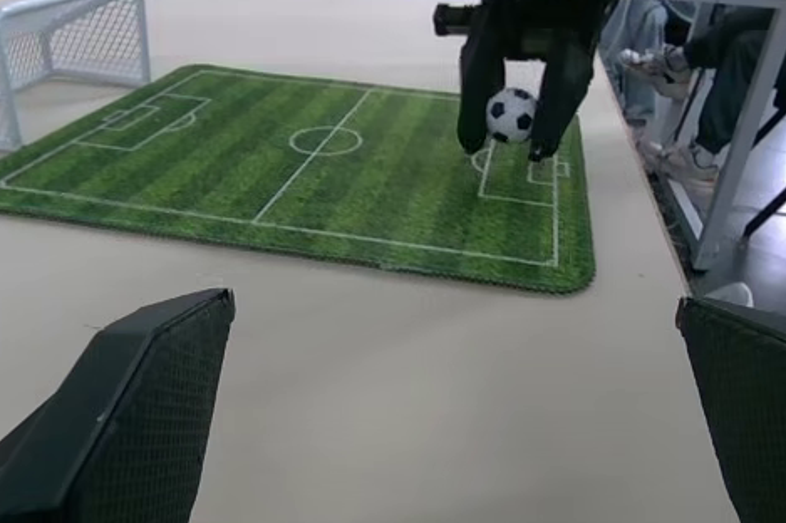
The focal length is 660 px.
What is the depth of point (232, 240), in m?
0.22
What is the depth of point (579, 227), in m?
0.24
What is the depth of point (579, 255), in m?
0.23
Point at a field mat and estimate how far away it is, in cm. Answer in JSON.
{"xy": [245, 156], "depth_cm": 28.6}
